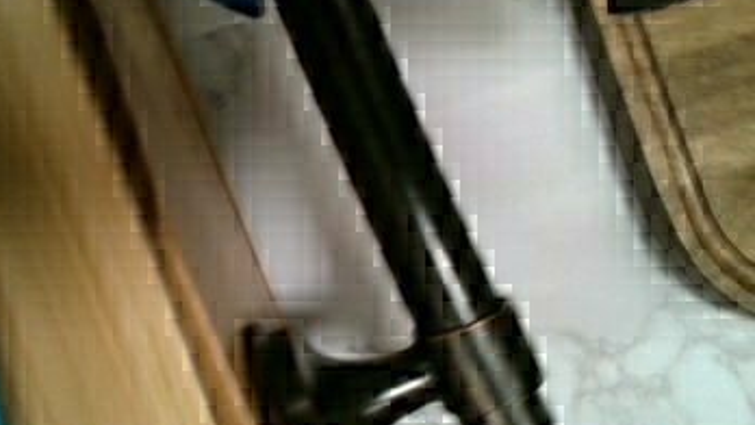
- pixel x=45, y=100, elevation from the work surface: 13.1 cm
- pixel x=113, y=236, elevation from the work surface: 13.1 cm
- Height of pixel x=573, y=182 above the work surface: 0.0 cm
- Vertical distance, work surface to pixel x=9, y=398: 13.2 cm
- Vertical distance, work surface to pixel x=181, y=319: 12.9 cm
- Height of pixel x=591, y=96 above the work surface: 0.0 cm
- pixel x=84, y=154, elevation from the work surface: 13.1 cm
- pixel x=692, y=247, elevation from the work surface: 1.7 cm
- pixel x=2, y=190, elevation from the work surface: 13.2 cm
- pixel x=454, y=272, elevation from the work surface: 9.1 cm
